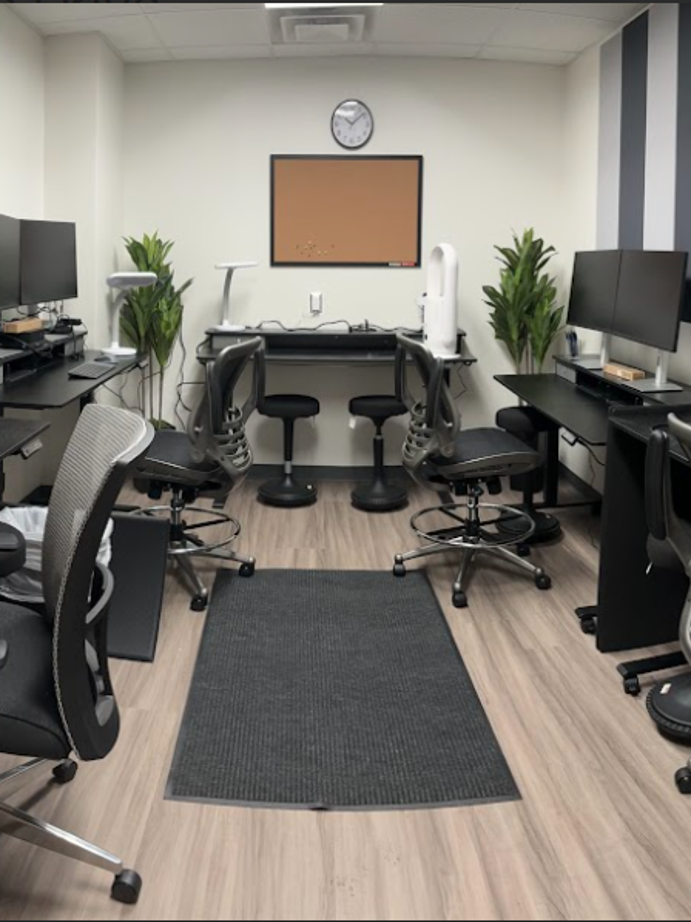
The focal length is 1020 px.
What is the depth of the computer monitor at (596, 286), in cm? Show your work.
Edge pixels: (598, 249), (589, 329)
True size ≈ 38.5 cm
Apparent size = √((598 - 589)² + (329 - 249)²) = 81 px
Distance from the camera = focal length · true size / apparent size = 1020 · 38.5 / 81 = 484.8 cm
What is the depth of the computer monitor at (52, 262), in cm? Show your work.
Edge pixels: (48, 220), (48, 303)
True size ≈ 37.0 cm
Apparent size = 303 - 220 = 83 px
Distance from the camera = focal length · true size / apparent size = 1020 · 37.0 / 83 = 454.7 cm
